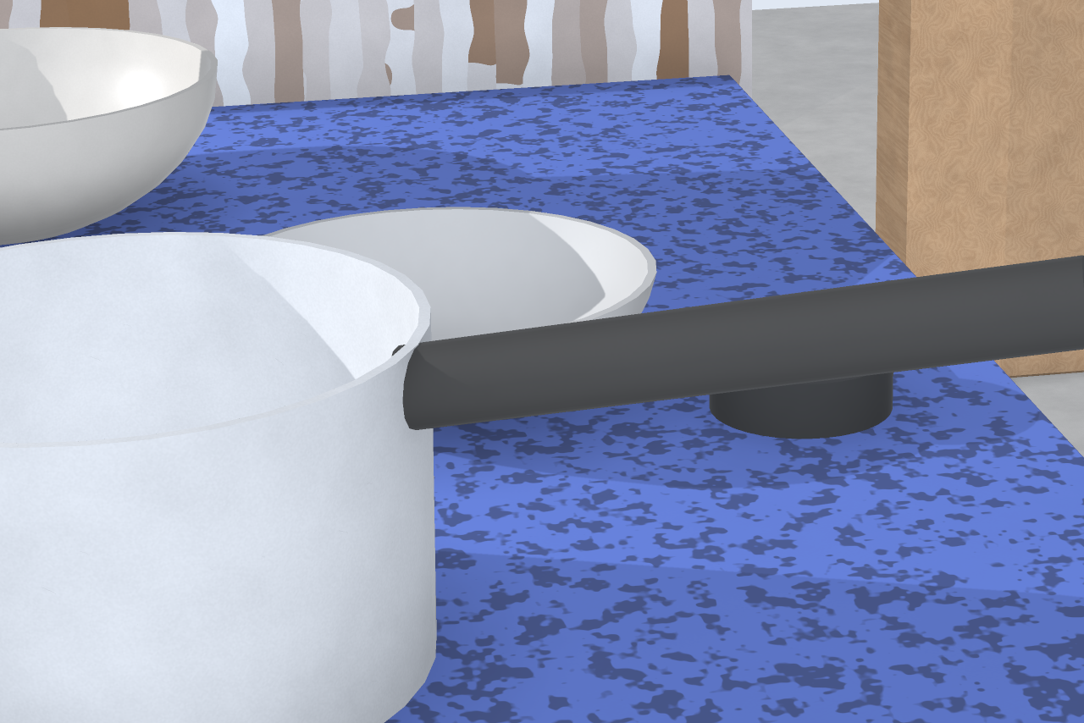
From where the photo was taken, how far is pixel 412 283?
691mm

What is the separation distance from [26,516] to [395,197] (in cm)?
54.0

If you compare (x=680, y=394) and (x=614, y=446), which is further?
(x=614, y=446)

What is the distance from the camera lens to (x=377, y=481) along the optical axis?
2.074 feet

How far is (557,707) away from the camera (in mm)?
661

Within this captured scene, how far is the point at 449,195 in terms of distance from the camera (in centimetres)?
111.8

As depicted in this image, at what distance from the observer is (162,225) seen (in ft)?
3.563

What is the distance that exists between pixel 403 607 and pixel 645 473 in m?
0.171

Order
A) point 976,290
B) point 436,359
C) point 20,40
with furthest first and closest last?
point 20,40, point 436,359, point 976,290

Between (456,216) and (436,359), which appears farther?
(456,216)

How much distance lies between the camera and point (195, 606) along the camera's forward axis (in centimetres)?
60.5

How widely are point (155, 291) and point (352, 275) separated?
0.219ft

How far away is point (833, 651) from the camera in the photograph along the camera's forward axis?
687 millimetres

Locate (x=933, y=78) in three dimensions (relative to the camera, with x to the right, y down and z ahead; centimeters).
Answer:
(47.2, -34.1, 307.7)

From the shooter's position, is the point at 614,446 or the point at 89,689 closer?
the point at 89,689

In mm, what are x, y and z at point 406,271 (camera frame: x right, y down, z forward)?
(-50, -33, 943)

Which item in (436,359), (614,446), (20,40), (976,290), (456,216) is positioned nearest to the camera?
(976,290)

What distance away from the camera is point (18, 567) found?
1.955ft

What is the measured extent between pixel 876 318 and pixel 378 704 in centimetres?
16.3

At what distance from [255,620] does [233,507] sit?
3.1 cm

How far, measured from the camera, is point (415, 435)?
0.649 metres

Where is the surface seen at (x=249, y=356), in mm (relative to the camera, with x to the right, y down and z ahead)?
(-86, -1, 747)

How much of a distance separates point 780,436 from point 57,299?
0.791 ft
